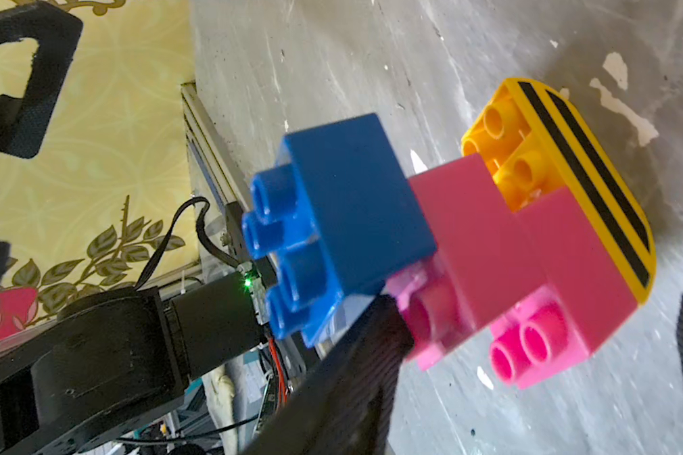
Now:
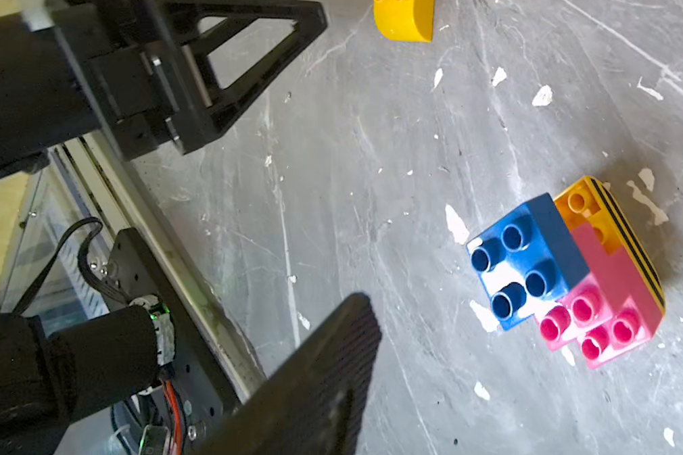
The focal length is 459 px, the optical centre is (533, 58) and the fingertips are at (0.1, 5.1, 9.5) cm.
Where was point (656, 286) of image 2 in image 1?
[638, 250]
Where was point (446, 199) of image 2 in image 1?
[409, 144]
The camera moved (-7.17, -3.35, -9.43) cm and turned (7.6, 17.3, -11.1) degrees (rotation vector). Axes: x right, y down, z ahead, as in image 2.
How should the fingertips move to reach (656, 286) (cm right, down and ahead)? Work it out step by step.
In image 1: (638, 250)
Lens distortion: small
With the camera's turn undone = (638, 250) rotated by (-7.6, -17.3, 11.1) degrees = (453, 328)
Parallax in x = 453 - 656 = -203 px
Pixels from centre = 453 - 533 = -80 px
Depth = (focal length * move right - pixels from centre * move ahead) / parallax = (459 * (-7.17) - (-80) * (-9.43)) / (-203) = (-3291.03 - 754.4) / (-203) = -4045.43 / (-203) = 19.9 cm
Right of the camera ≈ 5.3 cm
Down from the camera ≈ 9.2 cm
From the fingertips = (right, down, depth) - fingertips = (5.3, 9.2, 19.9) - (0.1, 5.1, 9.5) = (5.2, 4.1, 10.4) cm
Between the fingers? no
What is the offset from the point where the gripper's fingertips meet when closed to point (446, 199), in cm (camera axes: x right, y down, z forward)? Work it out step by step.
In image 1: (409, 144)
Lens distortion: small
With the camera's turn undone = (409, 144) rotated by (-7.6, -17.3, 11.1) degrees = (210, 182)
Parallax in x = 210 - 446 = -236 px
Pixels from centre = 210 - 533 = -323 px
Depth = (focal length * move right - pixels from centre * move ahead) / parallax = (459 * (-7.17) - (-323) * (-9.43)) / (-236) = (-3291.03 - 3045.89) / (-236) = -6336.92 / (-236) = 26.9 cm
Right of the camera ≈ -5.2 cm
Down from the camera ≈ 7.8 cm
From the fingertips = (right, down, depth) - fingertips = (-5.2, 7.8, 26.9) - (0.1, 5.1, 9.5) = (-5.3, 2.7, 17.4) cm
Between the fingers? no
